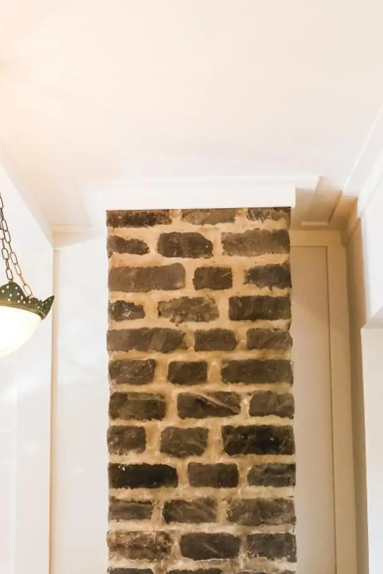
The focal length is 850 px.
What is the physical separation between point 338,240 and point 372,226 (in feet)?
2.12

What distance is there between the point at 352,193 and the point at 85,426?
1.74 m

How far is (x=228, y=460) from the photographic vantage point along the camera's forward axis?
3.61 metres

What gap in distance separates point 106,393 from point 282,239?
48.8 inches

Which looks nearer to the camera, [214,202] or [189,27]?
[189,27]

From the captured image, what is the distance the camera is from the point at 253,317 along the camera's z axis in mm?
3764

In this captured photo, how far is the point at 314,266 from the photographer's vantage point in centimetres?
446

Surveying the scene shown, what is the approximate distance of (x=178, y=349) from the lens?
3.74 metres

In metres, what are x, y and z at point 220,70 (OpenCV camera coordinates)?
(0.09, -0.67, 2.79)

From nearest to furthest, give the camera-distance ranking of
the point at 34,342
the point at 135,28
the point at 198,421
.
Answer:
the point at 135,28 → the point at 198,421 → the point at 34,342

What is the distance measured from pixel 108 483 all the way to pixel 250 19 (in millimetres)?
2046

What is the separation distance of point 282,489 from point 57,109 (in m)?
1.79

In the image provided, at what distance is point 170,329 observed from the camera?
3762 mm

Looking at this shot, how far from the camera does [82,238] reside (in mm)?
4500

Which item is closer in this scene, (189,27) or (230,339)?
(189,27)

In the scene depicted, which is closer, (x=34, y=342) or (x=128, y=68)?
(x=128, y=68)

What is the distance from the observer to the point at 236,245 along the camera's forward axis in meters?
3.85

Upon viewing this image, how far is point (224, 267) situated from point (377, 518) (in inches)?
53.9

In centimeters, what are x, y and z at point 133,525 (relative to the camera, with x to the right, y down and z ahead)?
(-25, 103, 357)

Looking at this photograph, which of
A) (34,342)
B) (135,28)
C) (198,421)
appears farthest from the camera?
(34,342)

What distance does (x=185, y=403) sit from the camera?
3.68 meters

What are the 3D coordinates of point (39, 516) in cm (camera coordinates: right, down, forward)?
(-77, 116, 420)

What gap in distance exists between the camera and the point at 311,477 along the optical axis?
4212 mm
